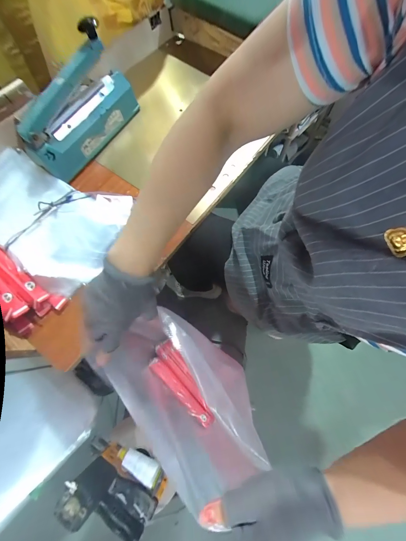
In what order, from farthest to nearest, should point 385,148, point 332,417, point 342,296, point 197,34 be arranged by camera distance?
point 332,417 → point 197,34 → point 342,296 → point 385,148

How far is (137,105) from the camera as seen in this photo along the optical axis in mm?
579

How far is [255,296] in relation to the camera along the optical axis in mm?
432

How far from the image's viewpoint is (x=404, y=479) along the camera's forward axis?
0.701 ft

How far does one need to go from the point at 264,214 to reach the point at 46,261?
0.431 m

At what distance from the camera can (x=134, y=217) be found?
0.805ft

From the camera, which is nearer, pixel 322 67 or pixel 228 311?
pixel 322 67

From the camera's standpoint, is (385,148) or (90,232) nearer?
(385,148)

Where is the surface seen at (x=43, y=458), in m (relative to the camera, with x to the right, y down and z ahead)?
(-0.366, 0.433, 0.495)

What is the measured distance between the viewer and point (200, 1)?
0.611m

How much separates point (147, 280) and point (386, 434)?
34.4 centimetres

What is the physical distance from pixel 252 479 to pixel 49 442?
1.701ft

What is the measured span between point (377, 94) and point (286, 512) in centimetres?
37.7

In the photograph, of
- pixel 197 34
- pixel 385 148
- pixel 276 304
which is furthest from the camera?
pixel 197 34

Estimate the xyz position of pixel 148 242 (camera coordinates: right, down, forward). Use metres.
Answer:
(-0.066, -0.034, 0.260)

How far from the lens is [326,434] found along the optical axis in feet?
2.502

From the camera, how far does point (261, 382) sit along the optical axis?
2.762 feet

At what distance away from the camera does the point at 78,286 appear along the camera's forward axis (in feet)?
1.395

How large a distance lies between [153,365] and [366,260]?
571 millimetres

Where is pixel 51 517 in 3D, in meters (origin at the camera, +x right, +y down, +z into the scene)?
(-0.480, 0.781, 0.680)

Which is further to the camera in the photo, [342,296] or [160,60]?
[160,60]

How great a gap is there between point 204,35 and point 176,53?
0.101m

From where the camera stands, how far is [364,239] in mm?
200
